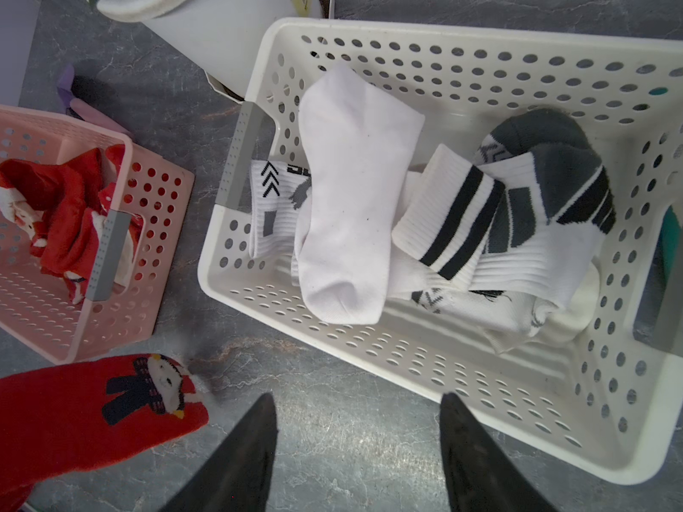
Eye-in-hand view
Question: how much further does the gripper need to advance to be level with the white basket at 476,390
Use meters. Leave out the unit.
Answer: 0.065

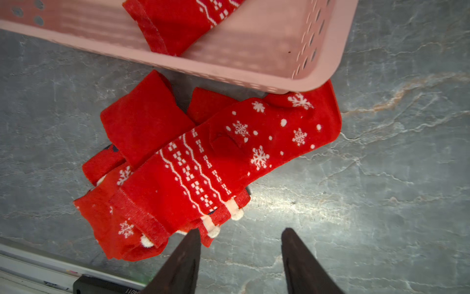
Question: how much further does the gripper need to advance to be level with the red socks at 203,158
Use meters. Leave out the unit.
Answer: 0.082

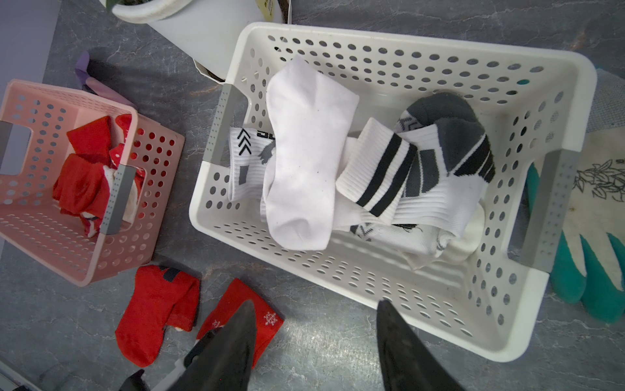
Question: how much further does the gripper need to advance to be level with the white basket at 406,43
Use meters. Leave out the unit.
Answer: 0.154

